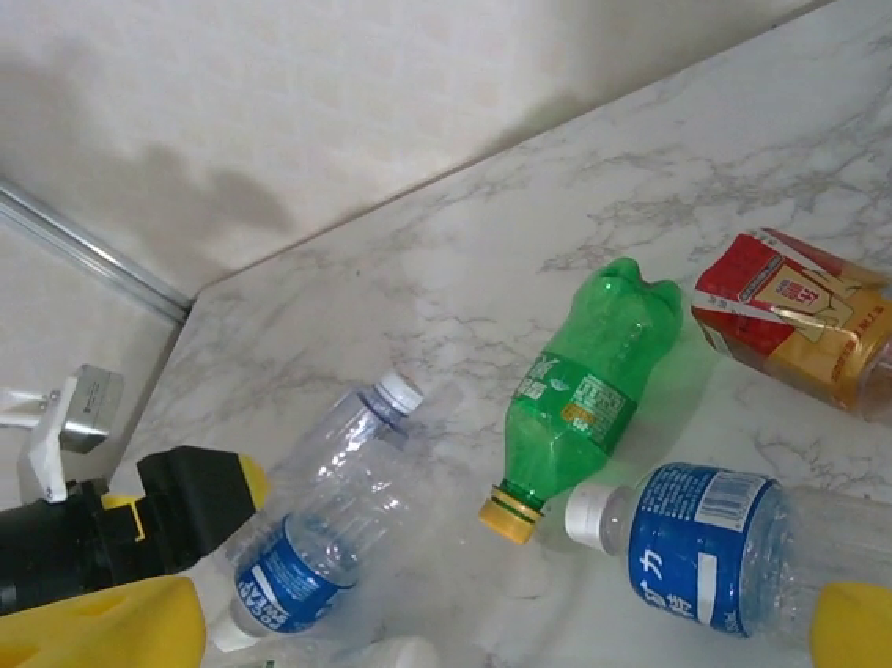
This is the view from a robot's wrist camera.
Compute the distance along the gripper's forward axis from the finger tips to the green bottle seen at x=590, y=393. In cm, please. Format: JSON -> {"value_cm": 21.0}
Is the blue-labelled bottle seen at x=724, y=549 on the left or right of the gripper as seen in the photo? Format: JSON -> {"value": "right"}
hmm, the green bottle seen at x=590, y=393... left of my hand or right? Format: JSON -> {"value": "right"}
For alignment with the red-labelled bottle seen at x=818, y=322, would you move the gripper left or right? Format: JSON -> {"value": "right"}
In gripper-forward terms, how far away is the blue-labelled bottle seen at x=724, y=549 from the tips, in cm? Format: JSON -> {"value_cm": 11.0}
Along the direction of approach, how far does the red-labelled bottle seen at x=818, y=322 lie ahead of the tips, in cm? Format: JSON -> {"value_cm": 17.4}
